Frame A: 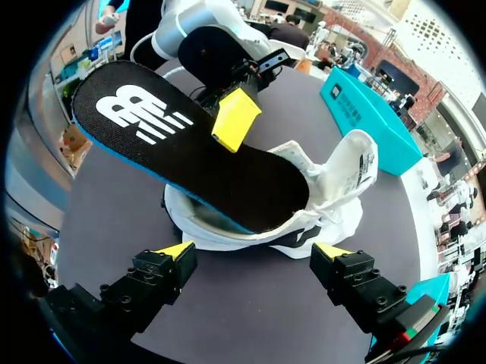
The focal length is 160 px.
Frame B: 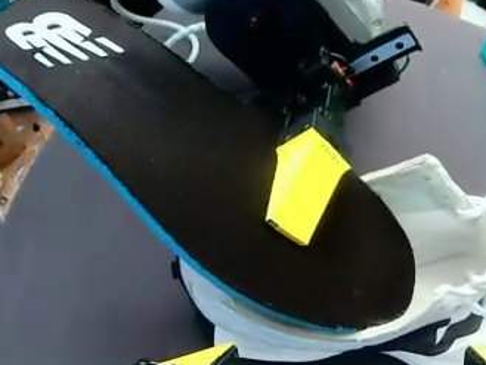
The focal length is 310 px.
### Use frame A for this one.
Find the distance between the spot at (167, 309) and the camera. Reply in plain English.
The spot at (167, 309) sits 5.4 in from the camera.

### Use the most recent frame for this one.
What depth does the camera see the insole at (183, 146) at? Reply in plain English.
The estimated depth of the insole at (183, 146) from the camera is 4.0 in.

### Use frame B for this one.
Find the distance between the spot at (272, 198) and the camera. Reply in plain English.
From the lens, the spot at (272, 198) is about 4.4 in away.

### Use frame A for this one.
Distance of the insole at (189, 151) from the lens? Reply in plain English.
The camera is separated from the insole at (189, 151) by 3.4 in.

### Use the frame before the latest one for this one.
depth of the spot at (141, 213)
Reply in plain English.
The camera depth at the spot at (141, 213) is 7.5 in.

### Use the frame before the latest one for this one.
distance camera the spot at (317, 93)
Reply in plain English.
The spot at (317, 93) is at a depth of 20.6 in.

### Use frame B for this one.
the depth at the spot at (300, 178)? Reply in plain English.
The spot at (300, 178) is at a depth of 4.4 in.

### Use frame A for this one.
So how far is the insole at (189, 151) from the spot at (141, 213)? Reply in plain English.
The vector from the insole at (189, 151) to the spot at (141, 213) has a length of 6.9 in.

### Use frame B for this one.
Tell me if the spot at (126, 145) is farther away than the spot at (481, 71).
no

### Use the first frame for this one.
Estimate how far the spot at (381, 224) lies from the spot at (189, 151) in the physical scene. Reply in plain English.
The direct distance between the spot at (189, 151) and the spot at (381, 224) works out to 16.6 in.

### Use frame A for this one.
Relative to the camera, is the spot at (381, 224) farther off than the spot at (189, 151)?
yes

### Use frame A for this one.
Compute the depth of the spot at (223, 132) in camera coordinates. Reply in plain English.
The spot at (223, 132) has a depth from the camera of 3.6 in.

